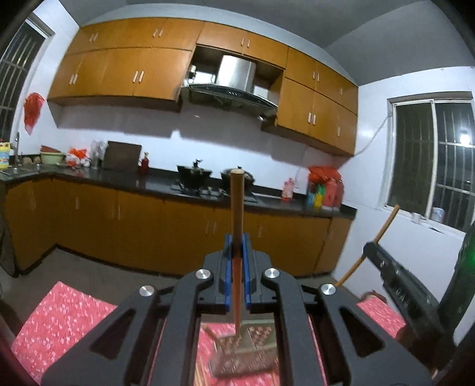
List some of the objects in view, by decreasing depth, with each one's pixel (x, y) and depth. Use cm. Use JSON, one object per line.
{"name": "red plastic bag", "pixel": [318, 174], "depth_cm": 199.5}
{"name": "pink bottle", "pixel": [287, 193], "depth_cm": 198.7}
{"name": "yellow bottle", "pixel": [319, 195], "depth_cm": 196.5}
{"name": "pink bottle", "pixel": [340, 192], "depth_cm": 189.3}
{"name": "pink bottle", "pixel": [329, 200], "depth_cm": 184.1}
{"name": "red sauce bottle", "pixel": [143, 168], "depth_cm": 161.4}
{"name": "black cutting board", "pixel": [121, 156], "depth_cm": 154.7}
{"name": "gas stove", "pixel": [210, 192], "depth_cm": 148.3}
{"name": "range hood", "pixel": [232, 89], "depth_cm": 131.1}

